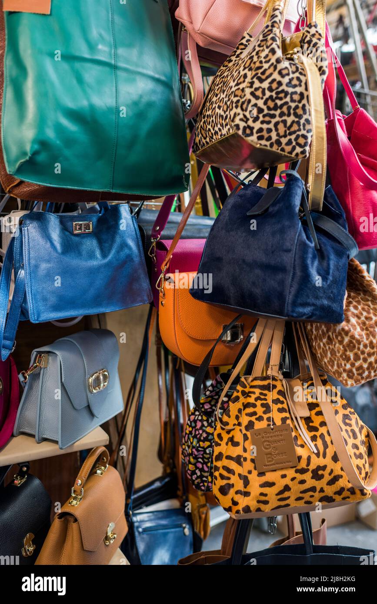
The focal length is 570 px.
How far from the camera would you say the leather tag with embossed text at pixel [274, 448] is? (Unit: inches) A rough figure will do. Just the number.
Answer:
43
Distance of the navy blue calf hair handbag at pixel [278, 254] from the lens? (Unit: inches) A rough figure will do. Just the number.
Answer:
39
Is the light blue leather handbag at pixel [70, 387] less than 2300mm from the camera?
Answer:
Yes.
